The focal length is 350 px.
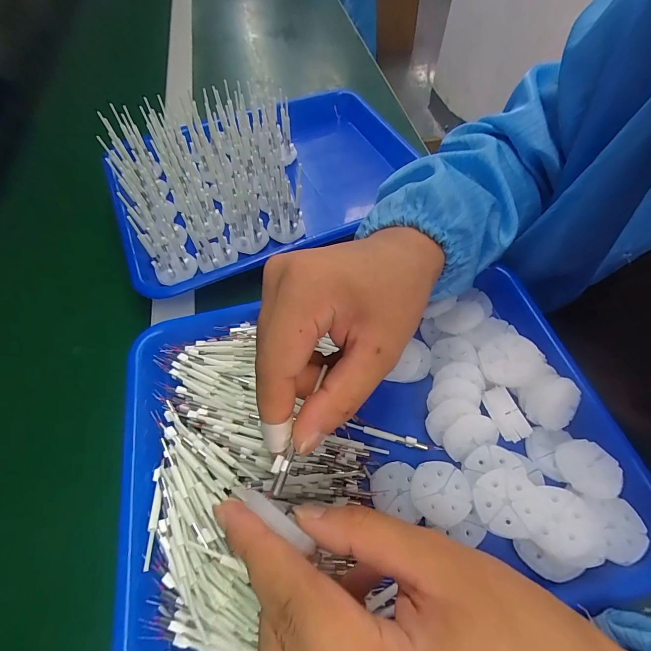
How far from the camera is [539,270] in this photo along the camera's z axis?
311 millimetres

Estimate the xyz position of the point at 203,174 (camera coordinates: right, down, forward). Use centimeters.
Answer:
(-14.3, -17.8, 41.0)

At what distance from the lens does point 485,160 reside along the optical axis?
0.255m

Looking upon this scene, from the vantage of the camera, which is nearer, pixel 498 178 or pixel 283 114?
pixel 498 178

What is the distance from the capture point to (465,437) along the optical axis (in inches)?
9.47

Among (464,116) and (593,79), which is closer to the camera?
(593,79)

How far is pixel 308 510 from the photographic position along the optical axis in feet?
0.514

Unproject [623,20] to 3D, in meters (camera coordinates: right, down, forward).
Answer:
(0.178, -0.181, 0.208)

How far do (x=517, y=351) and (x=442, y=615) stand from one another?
0.587 ft

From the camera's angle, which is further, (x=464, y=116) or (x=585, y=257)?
(x=464, y=116)

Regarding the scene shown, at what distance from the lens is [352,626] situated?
0.111m

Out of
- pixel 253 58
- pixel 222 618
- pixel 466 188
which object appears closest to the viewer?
pixel 222 618

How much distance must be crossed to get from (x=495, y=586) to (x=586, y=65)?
0.310 m

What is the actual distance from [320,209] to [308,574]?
13.69 inches

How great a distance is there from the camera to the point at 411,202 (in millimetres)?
217

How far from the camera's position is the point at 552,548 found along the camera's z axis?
0.200 meters

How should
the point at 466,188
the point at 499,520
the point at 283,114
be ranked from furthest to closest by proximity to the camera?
the point at 283,114, the point at 466,188, the point at 499,520

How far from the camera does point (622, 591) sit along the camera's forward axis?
19.6cm

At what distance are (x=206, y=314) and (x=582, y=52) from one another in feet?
1.065

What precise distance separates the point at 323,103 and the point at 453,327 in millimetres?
380

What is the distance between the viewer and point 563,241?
27.5cm

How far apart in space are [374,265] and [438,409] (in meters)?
0.127

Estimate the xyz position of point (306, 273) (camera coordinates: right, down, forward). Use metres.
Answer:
(-0.008, -0.023, 0.152)
